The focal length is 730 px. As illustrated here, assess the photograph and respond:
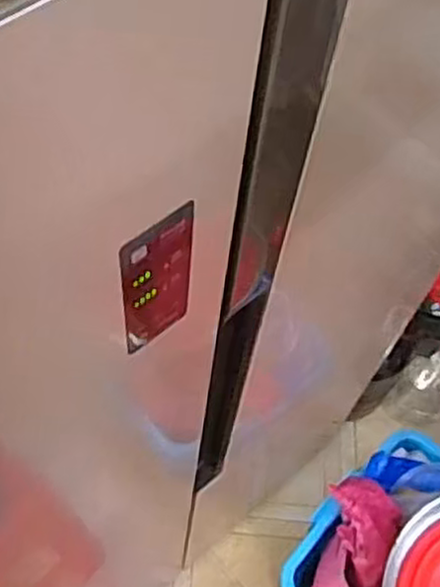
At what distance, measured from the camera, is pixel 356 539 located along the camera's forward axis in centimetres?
150.0

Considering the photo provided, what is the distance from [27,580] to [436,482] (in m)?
0.93

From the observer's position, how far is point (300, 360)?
63.69 inches

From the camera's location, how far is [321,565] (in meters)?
1.53

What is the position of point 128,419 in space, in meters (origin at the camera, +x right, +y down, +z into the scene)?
(-0.215, 0.294, 1.679)

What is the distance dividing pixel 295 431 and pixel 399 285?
0.48 metres

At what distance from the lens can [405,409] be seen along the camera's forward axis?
2.13 meters

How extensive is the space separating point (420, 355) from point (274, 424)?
0.48 metres

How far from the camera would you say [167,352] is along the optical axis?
5.511 ft

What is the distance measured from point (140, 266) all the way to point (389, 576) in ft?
3.74

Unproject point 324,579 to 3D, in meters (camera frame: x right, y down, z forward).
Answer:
(0.210, 0.588, 1.521)

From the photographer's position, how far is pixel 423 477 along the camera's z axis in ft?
5.38

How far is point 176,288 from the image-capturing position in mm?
497

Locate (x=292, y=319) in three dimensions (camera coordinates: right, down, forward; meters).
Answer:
(0.148, 0.054, 1.541)

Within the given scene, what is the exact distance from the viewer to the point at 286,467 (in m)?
1.86

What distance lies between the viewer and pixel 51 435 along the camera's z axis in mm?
1573

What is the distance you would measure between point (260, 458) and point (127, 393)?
374 millimetres

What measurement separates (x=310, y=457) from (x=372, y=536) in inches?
16.32
